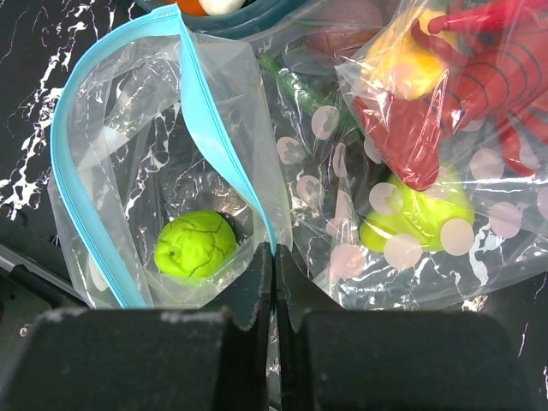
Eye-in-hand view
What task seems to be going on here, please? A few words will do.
Handling a bag of toy food
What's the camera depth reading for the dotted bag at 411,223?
24.2 cm
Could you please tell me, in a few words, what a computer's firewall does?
Filters network traffic
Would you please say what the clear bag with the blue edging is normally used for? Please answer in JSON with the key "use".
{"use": "storing food or small items"}
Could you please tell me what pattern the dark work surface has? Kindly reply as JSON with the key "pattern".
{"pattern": "white marble-like veins"}
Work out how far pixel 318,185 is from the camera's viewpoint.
26.1 cm
